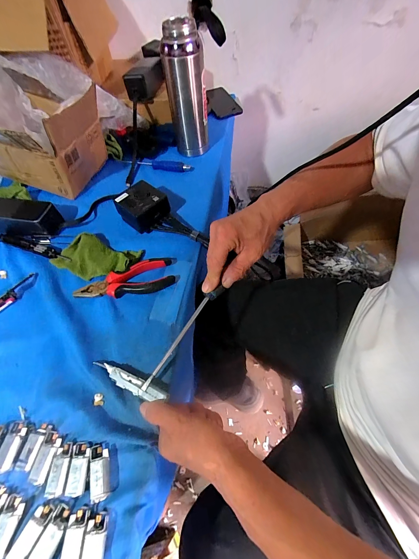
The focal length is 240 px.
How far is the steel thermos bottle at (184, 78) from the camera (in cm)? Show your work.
Edge pixels: (179, 16), (189, 157)
True size across the view ≈ 29.9 cm
Size in pixels = √((189 − 179)² + (157 − 16)²) = 141 px
Distance from the camera = focal length × true size ÷ size in pixels = 240 × 29.9 ÷ 141 = 50.9 cm
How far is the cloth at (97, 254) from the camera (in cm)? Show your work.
Edge pixels: (50, 261), (144, 251)
True size across the view ≈ 16.5 cm
Size in pixels = √((144 − 50)² + (261 − 251)²) = 95 px
Distance from the camera = focal length × true size ÷ size in pixels = 240 × 16.5 ÷ 95 = 41.7 cm
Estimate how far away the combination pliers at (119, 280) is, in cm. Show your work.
Edge pixels: (72, 293), (177, 276)
True size across the view ≈ 17.0 cm
Size in pixels = √((177 − 72)² + (293 − 276)²) = 106 px
Distance from the camera = focal length × true size ÷ size in pixels = 240 × 17.0 ÷ 106 = 38.5 cm
